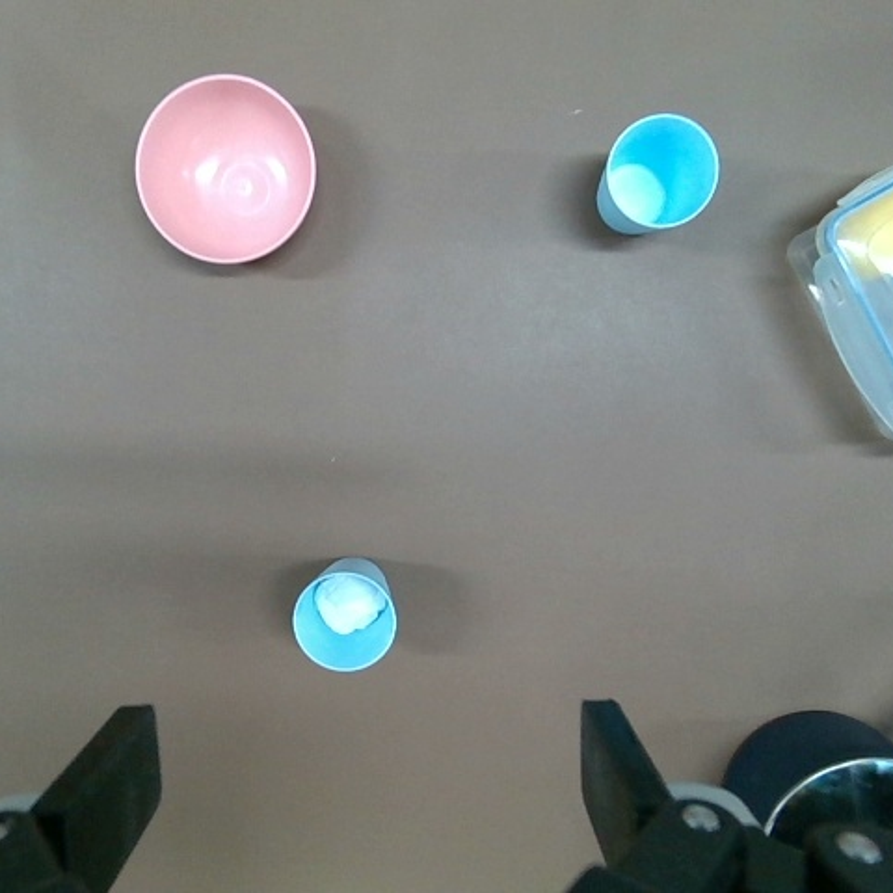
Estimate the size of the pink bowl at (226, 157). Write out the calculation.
Real span ≈ 13.5 cm
Endpoints: (226, 75), (226, 263)
Span in pixels = 263 - 75 = 188 px
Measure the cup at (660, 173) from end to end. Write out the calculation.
Real span ≈ 9.0 cm
Endpoints: (603, 173), (719, 173)
Span in pixels = 719 - 603 = 116 px
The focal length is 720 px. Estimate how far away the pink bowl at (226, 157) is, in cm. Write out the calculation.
Depth = focal length × real span / span in pixels = 720 × 13.5 / 188 = 51.7 cm
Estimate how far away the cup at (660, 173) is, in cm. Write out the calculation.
Depth = focal length × real span / span in pixels = 720 × 9.0 / 116 = 55.9 cm
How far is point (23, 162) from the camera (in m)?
0.58
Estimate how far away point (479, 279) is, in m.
0.58
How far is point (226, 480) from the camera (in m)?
0.61
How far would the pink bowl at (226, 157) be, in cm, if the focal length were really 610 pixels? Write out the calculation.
Depth = focal length × real span / span in pixels = 610 × 13.5 / 188 = 43.8 cm
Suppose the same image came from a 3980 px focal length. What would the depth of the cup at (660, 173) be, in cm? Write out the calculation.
Depth = focal length × real span / span in pixels = 3980 × 9.0 / 116 = 308.8 cm
